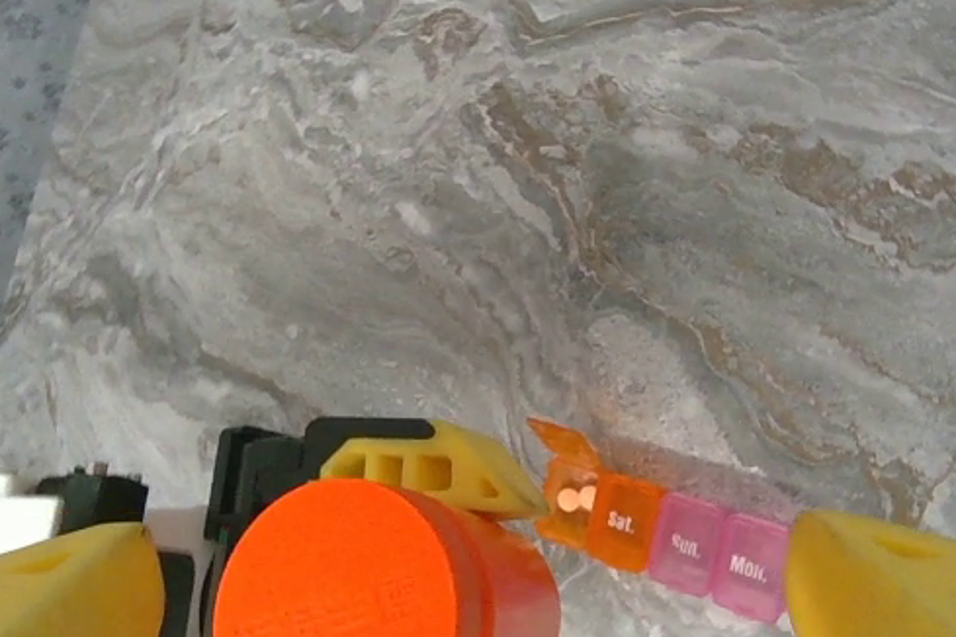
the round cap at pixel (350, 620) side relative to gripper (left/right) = Left.
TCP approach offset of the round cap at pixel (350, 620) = 2.8 centimeters.
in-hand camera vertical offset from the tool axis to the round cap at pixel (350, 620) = Down by 4.6 centimeters.
